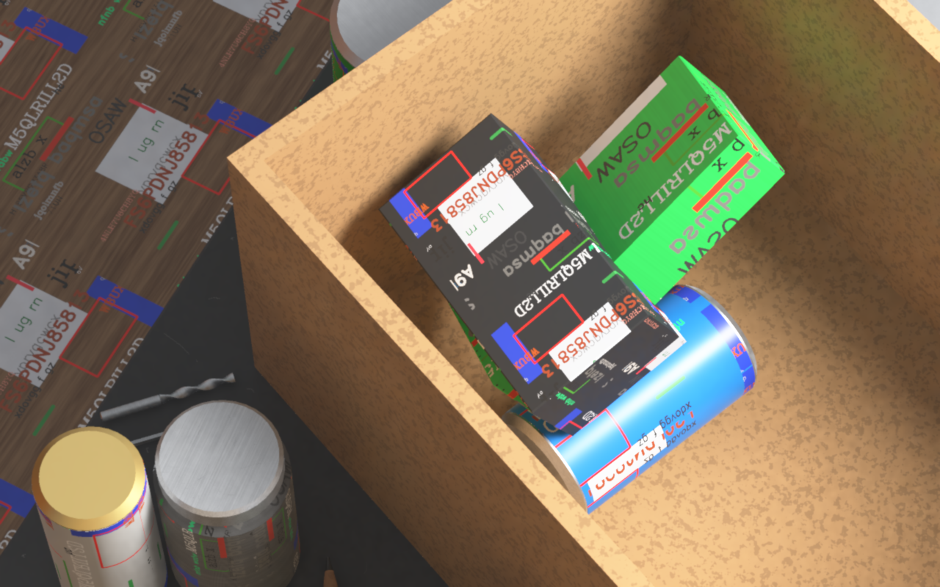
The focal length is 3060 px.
distance camera to the jar located at (226,498)	1.43m
the box located at (529,276) distance from viewpoint	1.46m
camera range to pixel (716,249)	1.63m
pixel (902,348) depth estimate	1.60m
